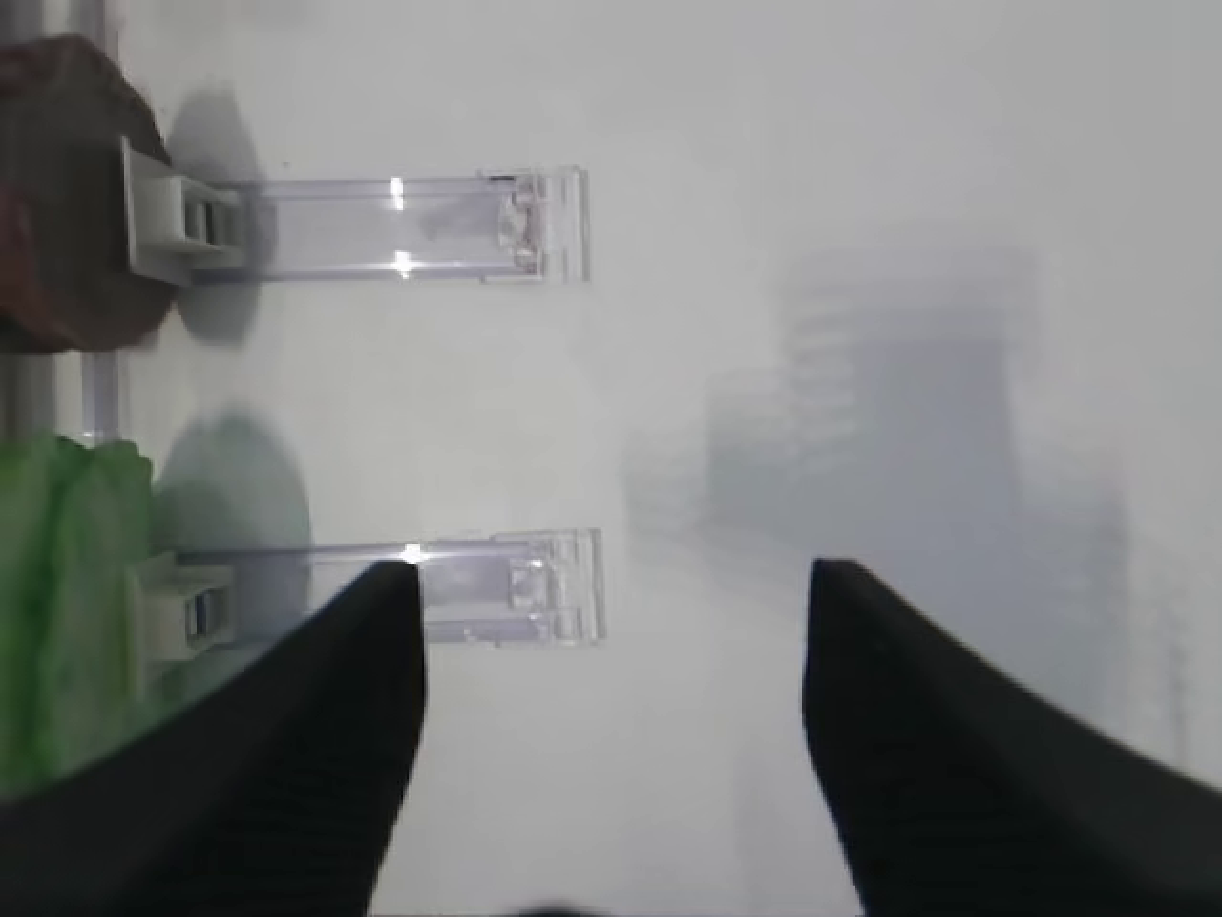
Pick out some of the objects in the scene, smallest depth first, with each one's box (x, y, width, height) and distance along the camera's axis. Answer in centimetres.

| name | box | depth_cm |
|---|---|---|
| dark brown object | [0, 36, 176, 317] | 25.6 |
| green object | [0, 436, 153, 361] | 25.6 |
| clear plastic rail | [193, 168, 395, 117] | 32.5 |
| clear plastic rail | [178, 529, 427, 117] | 32.8 |

